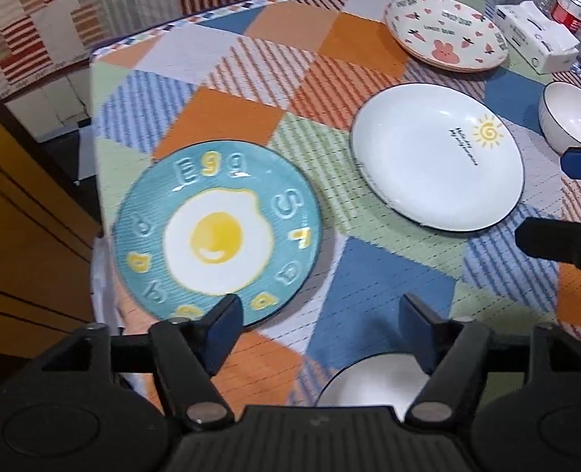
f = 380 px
> Work out which of the spot at (40, 91) and the tissue box near (536, 36) is closer to the camera.
That would be the tissue box near (536, 36).
> Is the distance from the camera to the spot at (458, 162) smaller than the distance from the camera to the table near (230, 64)? Reply YES or NO.
YES
> The spot at (400, 137) or the spot at (285, 356), which one's closer?
the spot at (285, 356)
> Quick check: how far is the table near (230, 64) from the tissue box near (536, 36) (cm)?
Best guess: 46.8 centimeters.
> How far back is the spot at (490, 105) relative to the spot at (443, 275), as seen by the camera (cm)?
Just about 9.7 centimeters.
> What distance separates the spot at (458, 162) from the spot at (285, 356) (cm)?
About 26.4 centimeters.
